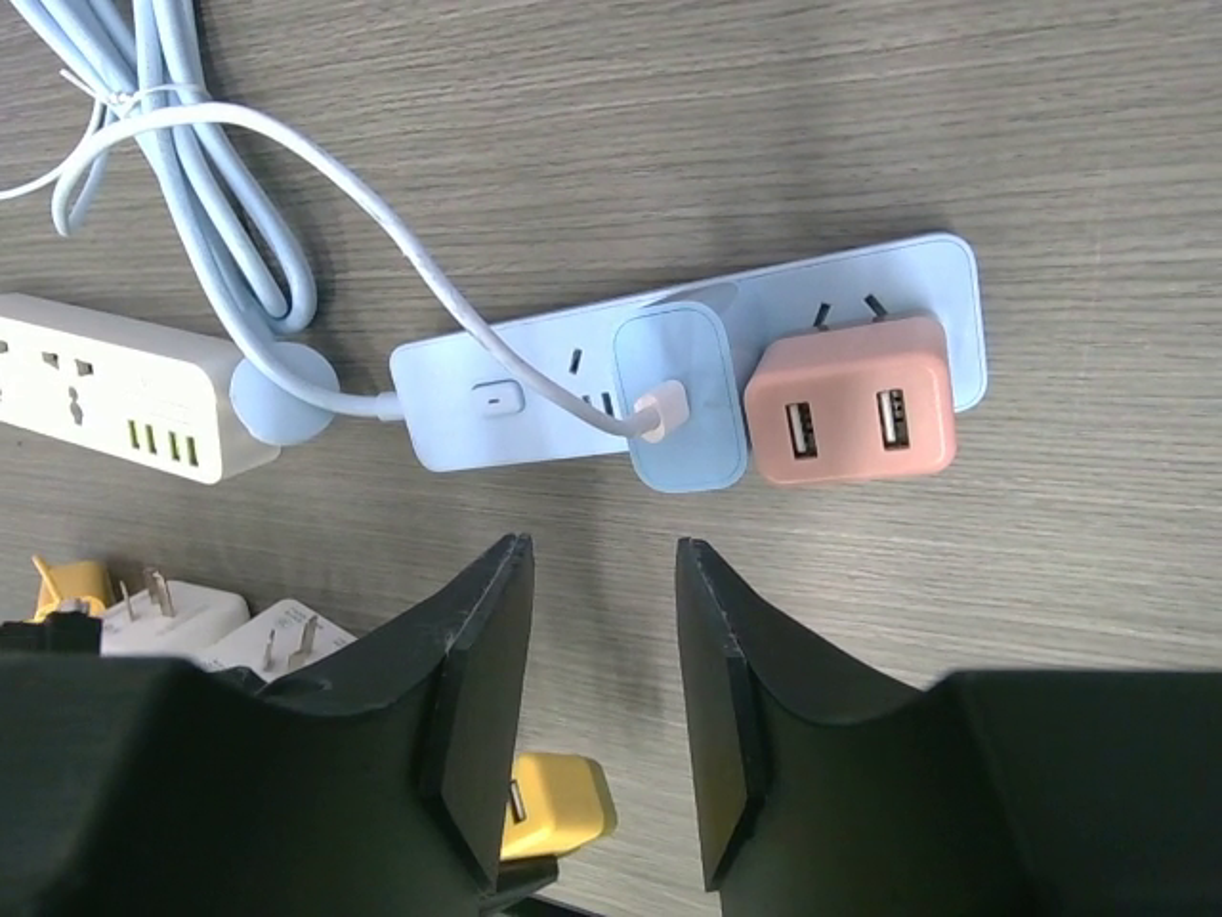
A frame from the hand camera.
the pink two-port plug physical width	3.9 cm
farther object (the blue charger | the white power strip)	The white power strip
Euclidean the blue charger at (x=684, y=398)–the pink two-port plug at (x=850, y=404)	3.4 cm
